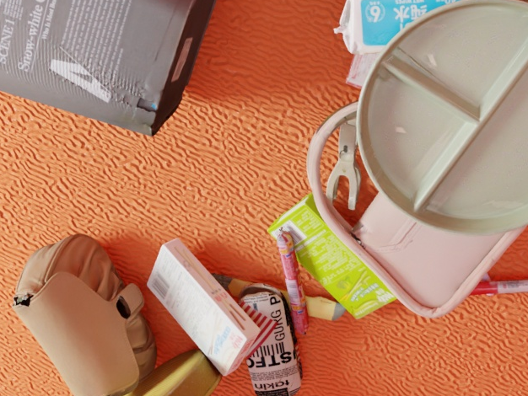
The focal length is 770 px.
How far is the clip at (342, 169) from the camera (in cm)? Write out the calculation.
Edges: (351, 119), (333, 200)
Physical size across the line of sight ~ 9.3 cm
Apparent size = sqrt((351 - 333)**2 + (200 - 119)**2) = 83 px
Depth = focal length * physical size / apparent size = 770 * 9.3 / 83 = 86.3 cm
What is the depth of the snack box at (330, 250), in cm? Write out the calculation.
Edges: (288, 210), (372, 312)
Physical size across the line of sight ~ 15.4 cm
Apparent size = sqrt((372 - 288)**2 + (312 - 210)**2) = 132 px
Depth = focal length * physical size / apparent size = 770 * 15.4 / 132 = 89.8 cm
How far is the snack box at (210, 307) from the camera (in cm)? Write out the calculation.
Edges: (157, 256), (245, 356)
Physical size across the line of sight ~ 16.0 cm
Apparent size = sqrt((245 - 157)**2 + (356 - 256)**2) = 133 px
Depth = focal length * physical size / apparent size = 770 * 16.0 / 133 = 92.6 cm
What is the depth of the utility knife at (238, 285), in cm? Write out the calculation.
Edges: (219, 284), (345, 311)
Physical size across the line of sight ~ 15.9 cm
Apparent size = sqrt((345 - 219)**2 + (311 - 284)**2) = 129 px
Depth = focal length * physical size / apparent size = 770 * 15.9 / 129 = 94.9 cm
